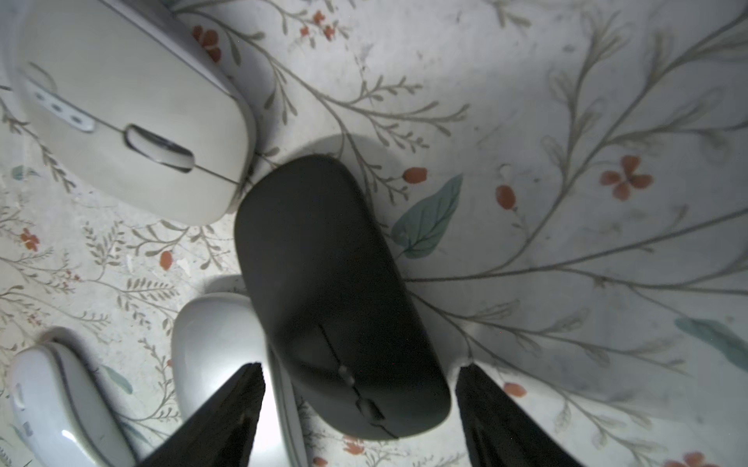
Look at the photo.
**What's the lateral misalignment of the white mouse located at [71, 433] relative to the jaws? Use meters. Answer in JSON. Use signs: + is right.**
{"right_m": -0.173}

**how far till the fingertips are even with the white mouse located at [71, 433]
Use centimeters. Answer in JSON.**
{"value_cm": 2.4}

